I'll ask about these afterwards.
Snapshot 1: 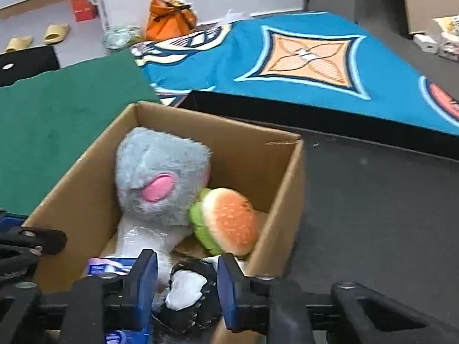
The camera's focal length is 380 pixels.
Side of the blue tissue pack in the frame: left.
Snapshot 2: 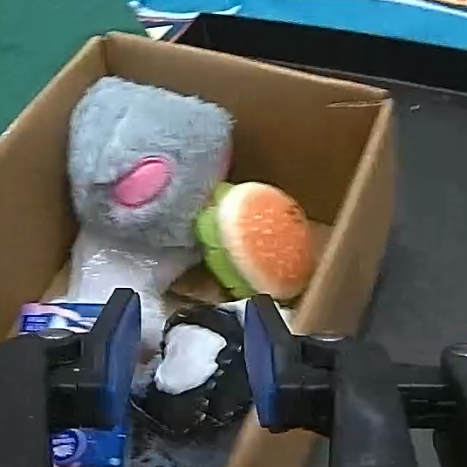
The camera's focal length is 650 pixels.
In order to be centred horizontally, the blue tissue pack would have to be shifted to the right.
